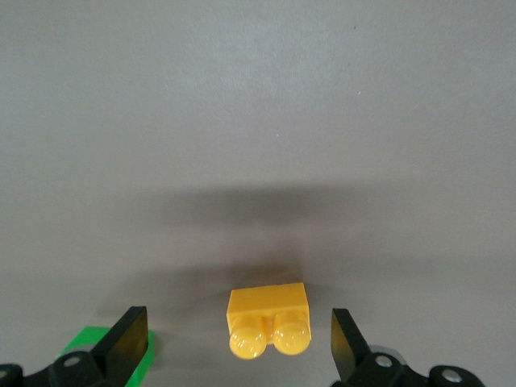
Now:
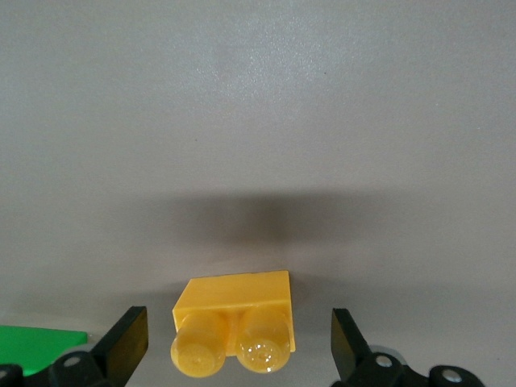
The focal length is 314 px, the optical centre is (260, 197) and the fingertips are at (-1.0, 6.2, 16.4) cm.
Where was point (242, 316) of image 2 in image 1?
[274, 317]
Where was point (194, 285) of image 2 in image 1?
[236, 294]
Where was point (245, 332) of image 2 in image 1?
[277, 328]
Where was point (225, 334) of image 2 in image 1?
[264, 329]
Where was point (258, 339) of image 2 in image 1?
[288, 332]
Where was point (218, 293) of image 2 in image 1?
[254, 300]
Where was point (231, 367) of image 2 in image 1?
[271, 351]
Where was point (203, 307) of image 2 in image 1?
[246, 312]
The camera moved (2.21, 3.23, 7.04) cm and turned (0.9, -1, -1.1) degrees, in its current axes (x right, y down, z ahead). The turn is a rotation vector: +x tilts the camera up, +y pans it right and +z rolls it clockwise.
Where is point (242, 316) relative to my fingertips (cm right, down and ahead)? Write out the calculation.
Same point in image 1: (274, 317)
Lens distortion: small
Corrected for the turn = (274, 317) rotated by (-0.9, 1, 1.1) degrees = (277, 323)
Disparity in x = 277 - 242 = 35 px
Pixels from centre = 277 - 260 = 17 px
Depth = (focal length · move right - pixels from centre · move ahead) / disparity = (314 · 2.21 - 17 · 7.04) / 35 = (693.94 - 119.68) / 35 = 574.26 / 35 = 16.4 cm
Right of the camera = (x - centre x) · depth / focal length = (242 - 260) · 16.4 / 314 = -0.9 cm
Down from the camera = (y - centre y) · depth / focal length = (316 - 197) · 16.4 / 314 = 6.2 cm
From the fingertips = (right, down, depth) - fingertips = (-0.9, 6.2, 16.4) - (-1.0, 6.2, 16.4) = (0.1, 0.0, 0.0) cm
If I closed now, would that point be between the fingertips? yes
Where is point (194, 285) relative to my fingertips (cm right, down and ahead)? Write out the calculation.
Same point in image 1: (236, 294)
Lens distortion: small
Corrected for the turn = (236, 294) rotated by (-0.9, 1, 1.1) degrees = (239, 299)
Disparity in x = 239 - 194 = 45 px
Pixels from centre = 239 - 260 = -21 px
Depth = (focal length · move right - pixels from centre · move ahead) / disparity = (314 · 2.21 - (-21) · 7.04) / 45 = (693.94 - (-147.84)) / 45 = 841.78 / 45 = 18.7 cm
Right of the camera = (x - centre x) · depth / focal length = (194 - 260) · 18.7 / 314 = -3.9 cm
Down from the camera = (y - centre y) · depth / focal length = (285 - 197) · 18.7 / 314 = 5.2 cm
From the fingertips = (right, down, depth) - fingertips = (-3.9, 5.2, 18.7) - (-1.0, 6.2, 16.4) = (-2.9, -1.0, 2.3) cm
If I closed now, would that point be between the fingertips? no
